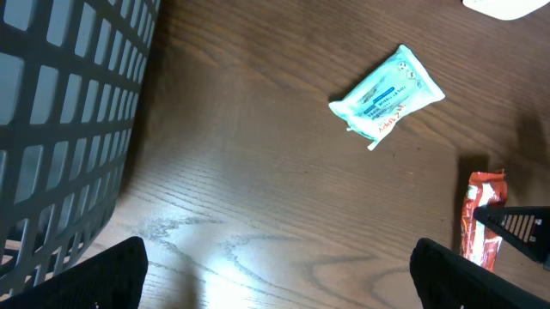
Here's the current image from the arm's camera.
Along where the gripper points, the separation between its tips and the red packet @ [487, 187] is 24 cm.
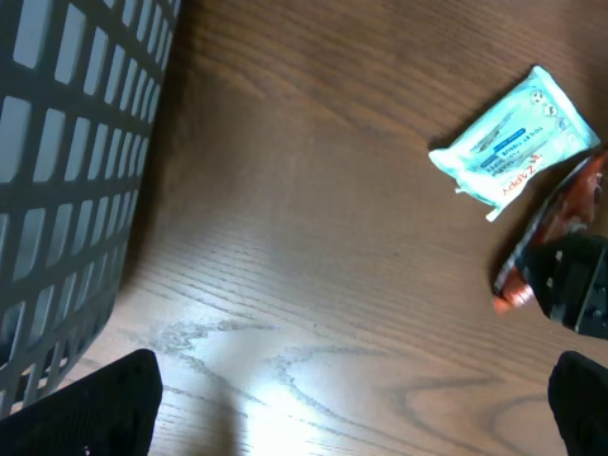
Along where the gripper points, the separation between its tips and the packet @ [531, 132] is 27 cm.
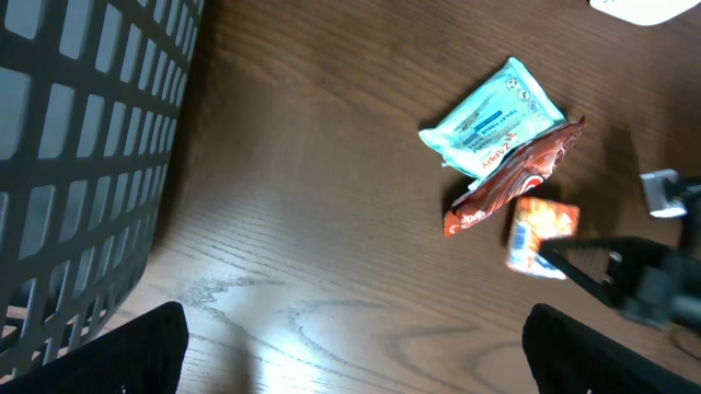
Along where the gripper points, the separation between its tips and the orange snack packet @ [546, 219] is 24 cm.
